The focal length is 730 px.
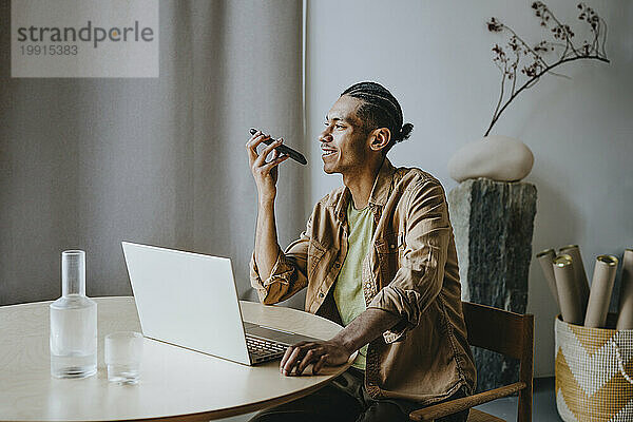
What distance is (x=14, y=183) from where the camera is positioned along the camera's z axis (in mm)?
2670

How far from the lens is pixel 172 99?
2785 mm

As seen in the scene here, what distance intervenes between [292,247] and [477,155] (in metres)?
1.23

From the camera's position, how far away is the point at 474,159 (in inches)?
120

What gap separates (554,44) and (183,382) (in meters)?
2.65

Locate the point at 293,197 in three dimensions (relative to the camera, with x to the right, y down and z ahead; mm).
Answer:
(-91, -53, 2926)

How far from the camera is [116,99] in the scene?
9.00 ft

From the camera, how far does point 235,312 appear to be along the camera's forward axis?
4.32 feet

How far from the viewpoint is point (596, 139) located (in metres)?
3.48

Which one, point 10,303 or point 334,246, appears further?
point 10,303

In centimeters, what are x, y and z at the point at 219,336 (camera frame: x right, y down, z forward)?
(-18, 24, 138)

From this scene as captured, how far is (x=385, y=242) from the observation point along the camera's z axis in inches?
74.4

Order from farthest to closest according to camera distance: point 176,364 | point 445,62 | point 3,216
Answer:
point 445,62
point 3,216
point 176,364

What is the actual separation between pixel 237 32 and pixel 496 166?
1.18 m

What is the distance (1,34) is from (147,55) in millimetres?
515

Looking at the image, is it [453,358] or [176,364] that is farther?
[453,358]

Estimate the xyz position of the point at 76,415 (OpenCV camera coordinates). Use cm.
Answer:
(-36, 31, 111)

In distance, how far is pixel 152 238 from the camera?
2.79 meters

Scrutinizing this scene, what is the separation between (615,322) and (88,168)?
216 cm

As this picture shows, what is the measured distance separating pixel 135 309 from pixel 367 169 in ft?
2.36

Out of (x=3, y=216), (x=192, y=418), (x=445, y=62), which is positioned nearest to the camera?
(x=192, y=418)

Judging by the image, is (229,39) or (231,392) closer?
(231,392)

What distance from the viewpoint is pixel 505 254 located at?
3.06m
